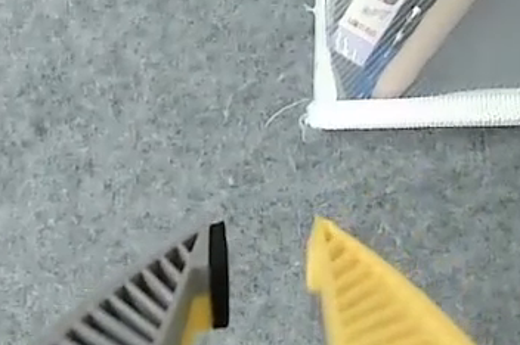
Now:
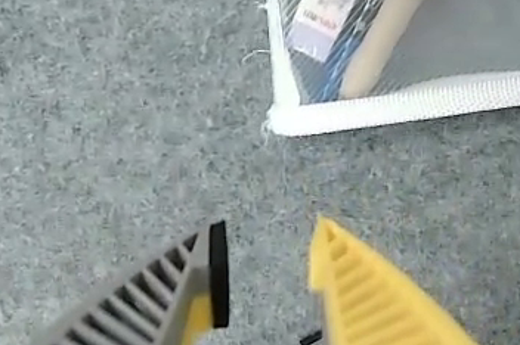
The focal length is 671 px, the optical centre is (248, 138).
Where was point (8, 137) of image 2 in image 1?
[44, 192]
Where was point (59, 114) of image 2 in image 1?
[92, 171]
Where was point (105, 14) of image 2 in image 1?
[137, 81]
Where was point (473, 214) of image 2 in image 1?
[476, 267]
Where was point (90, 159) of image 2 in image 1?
[119, 213]
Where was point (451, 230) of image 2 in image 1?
[455, 283]
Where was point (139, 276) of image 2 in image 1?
on the gripper
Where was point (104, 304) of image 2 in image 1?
on the gripper
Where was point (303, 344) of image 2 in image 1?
out of view
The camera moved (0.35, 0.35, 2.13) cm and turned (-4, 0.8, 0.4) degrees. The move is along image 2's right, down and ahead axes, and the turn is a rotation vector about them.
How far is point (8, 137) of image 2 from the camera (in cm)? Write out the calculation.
In image 1: (44, 192)
Lens distortion: small
Without the rotation = (44, 192) rotated by (4, -0.8, -0.4) degrees = (35, 147)
Disparity in x = 35 − 8 = 27 px
Pixels from centre = 35 − 248 = -213 px
Depth = (focal length × move right − pixels from centre × move ahead) ÷ disparity = (671 × 0.35 − (-213) × 2.13) ÷ 27 = (234.85 − (-453.69)) ÷ 27 = 688.54 ÷ 27 = 25.5 cm
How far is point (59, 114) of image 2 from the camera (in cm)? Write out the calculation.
In image 1: (92, 171)
Lens distortion: small
Without the rotation = (92, 171) rotated by (4, -0.8, -0.4) degrees = (82, 125)
Disparity in x = 82 − 59 = 23 px
Pixels from centre = 82 − 248 = -166 px
Depth = (focal length × move right − pixels from centre × move ahead) ÷ disparity = (671 × 0.35 − (-166) × 2.13) ÷ 23 = (234.85 − (-353.58)) ÷ 23 = 588.43 ÷ 23 = 25.6 cm
